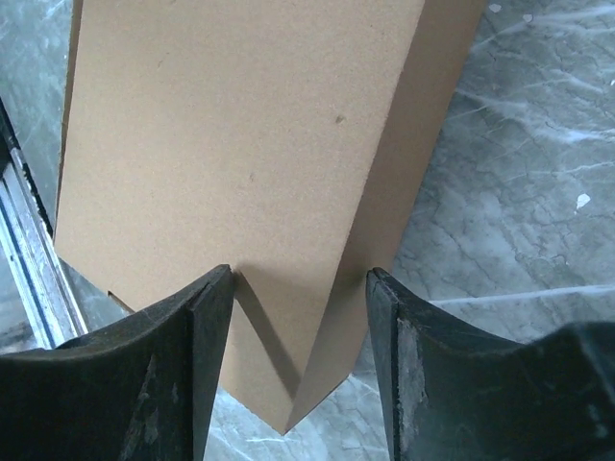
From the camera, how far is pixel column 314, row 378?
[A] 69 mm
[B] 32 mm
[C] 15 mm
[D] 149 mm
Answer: [D] 149 mm
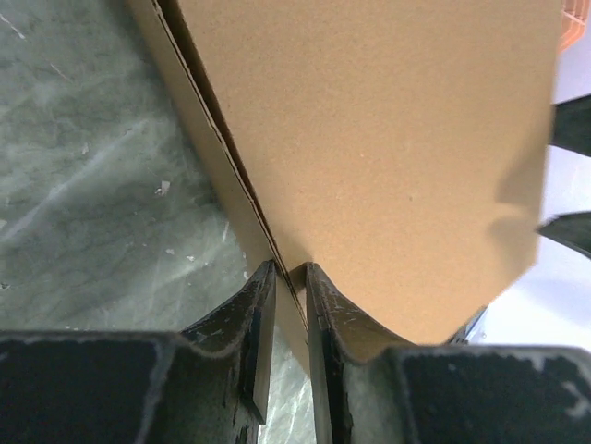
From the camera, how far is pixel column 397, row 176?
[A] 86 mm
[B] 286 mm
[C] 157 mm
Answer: [C] 157 mm
